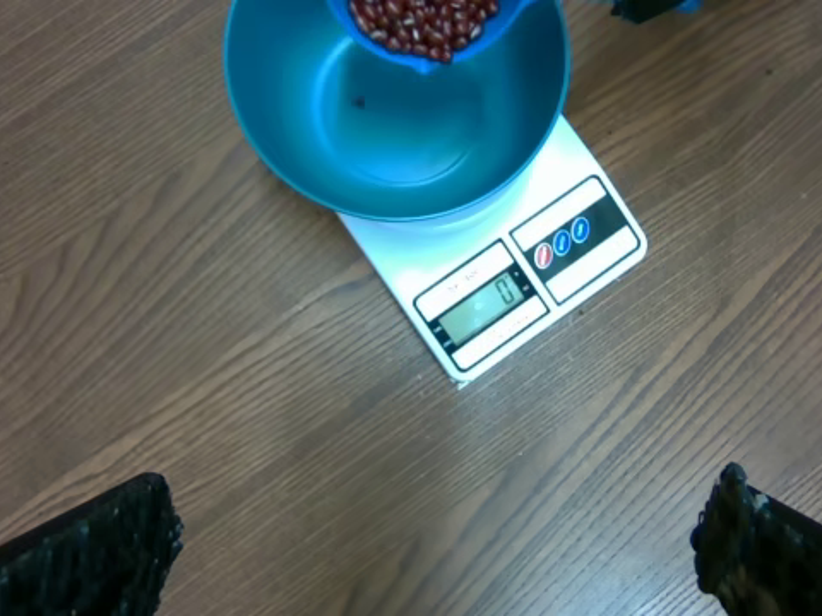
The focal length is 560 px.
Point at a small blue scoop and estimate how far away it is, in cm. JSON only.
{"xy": [468, 53], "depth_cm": 25.7}
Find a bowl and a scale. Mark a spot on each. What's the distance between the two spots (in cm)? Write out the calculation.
Bowl: at (396, 142), depth ≈ 34.1 cm
Scale: at (490, 271), depth ≈ 34.2 cm
Difference in the image plane ≈ 9.7 cm
Depth difference = 34.2 - 34.1 = 0.1 cm
Straight-line distance = √(difference in the image plane² + depth difference²) = √(9.7² + 0.1²) = 9.7 cm
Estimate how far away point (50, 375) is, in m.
0.346
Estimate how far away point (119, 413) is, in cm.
34.6
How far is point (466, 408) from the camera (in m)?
0.355
